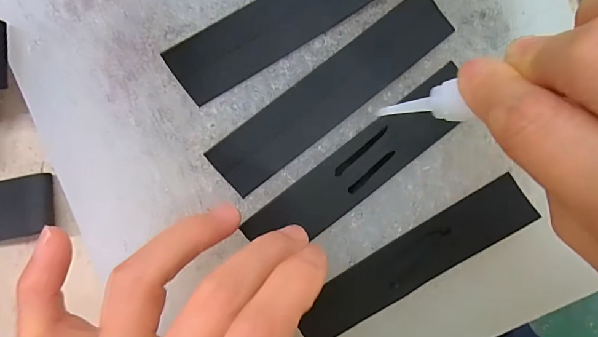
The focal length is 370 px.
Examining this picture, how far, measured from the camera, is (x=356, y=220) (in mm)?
174

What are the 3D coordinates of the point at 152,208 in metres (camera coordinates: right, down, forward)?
(-0.064, 0.018, 0.166)

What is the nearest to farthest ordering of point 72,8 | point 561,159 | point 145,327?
point 561,159
point 145,327
point 72,8

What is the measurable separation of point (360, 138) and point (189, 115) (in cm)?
7.8

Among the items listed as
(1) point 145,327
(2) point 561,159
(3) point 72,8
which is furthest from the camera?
(3) point 72,8

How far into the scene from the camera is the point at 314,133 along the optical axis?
0.171 meters

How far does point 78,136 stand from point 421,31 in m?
0.161

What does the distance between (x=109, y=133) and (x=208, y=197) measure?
5.0 centimetres

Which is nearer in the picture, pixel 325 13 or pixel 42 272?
pixel 42 272

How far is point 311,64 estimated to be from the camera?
17.0cm

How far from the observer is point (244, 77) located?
0.167 metres

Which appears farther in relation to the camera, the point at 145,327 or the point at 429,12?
the point at 429,12

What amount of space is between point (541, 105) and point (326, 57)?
102 mm

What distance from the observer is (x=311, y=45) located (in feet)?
0.555

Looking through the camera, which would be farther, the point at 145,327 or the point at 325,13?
the point at 325,13

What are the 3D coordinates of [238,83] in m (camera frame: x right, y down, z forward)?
(-0.027, -0.038, 0.167)

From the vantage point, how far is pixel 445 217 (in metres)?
0.176

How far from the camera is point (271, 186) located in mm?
171

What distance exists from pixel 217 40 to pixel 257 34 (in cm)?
1.7

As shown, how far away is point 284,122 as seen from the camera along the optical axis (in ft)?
0.552

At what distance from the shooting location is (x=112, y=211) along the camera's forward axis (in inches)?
6.53

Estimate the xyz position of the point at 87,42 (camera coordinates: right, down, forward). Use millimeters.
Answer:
(-90, -54, 162)

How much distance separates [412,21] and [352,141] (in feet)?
0.209
